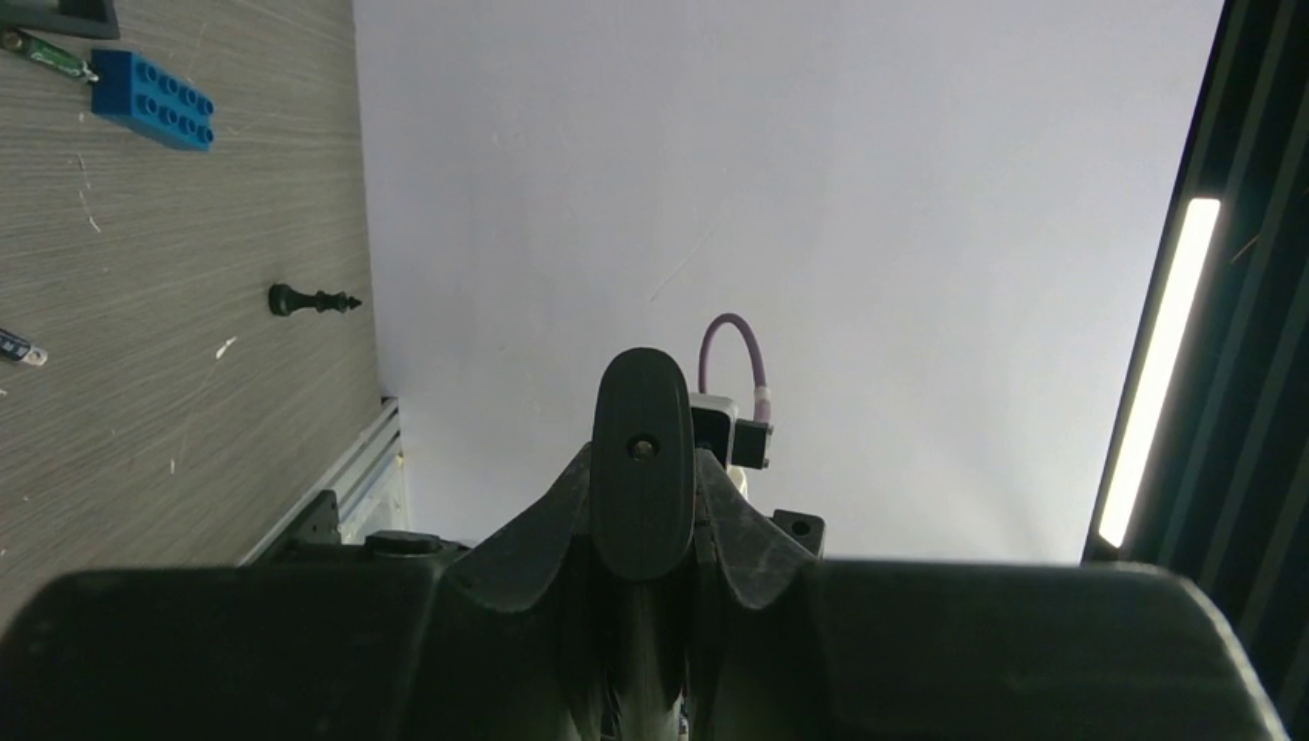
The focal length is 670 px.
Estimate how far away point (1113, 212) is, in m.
0.784
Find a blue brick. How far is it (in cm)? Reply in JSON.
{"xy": [142, 99], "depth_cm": 33.2}
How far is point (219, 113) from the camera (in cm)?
43.2
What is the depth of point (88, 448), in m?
0.331
